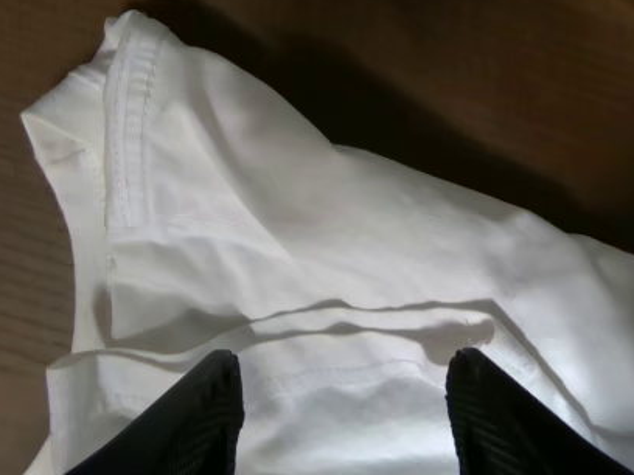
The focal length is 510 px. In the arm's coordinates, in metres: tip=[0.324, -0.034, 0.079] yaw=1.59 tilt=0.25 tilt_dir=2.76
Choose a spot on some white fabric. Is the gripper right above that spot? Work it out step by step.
White fabric: at (271, 247)
Spot straight below the gripper: (323, 254)
Offset right in the picture ≈ -0.017 m
Offset up in the picture ≈ 0.002 m
Picture right, in the arm's axes = (cos(yaw), sin(yaw)) = (cos(1.59), sin(1.59)) = (-0.019, 1.000)
Picture up, in the arm's axes = (-sin(yaw), cos(yaw)) = (-1.000, -0.019)
Move = offset right × picture right + offset up × picture up = -0.017 × (-0.019, 1.000) + 0.002 × (-1.000, -0.019) = (-0.002, -0.017) m
Target = tip + move = (0.324, -0.034) + (-0.002, -0.017) = (0.322, -0.051) m
Distance to move = √((-0.002)² + (-0.017)²) = 0.017 m
Lined up (within 0.02 m)? 0.017 < 0.02, so yes
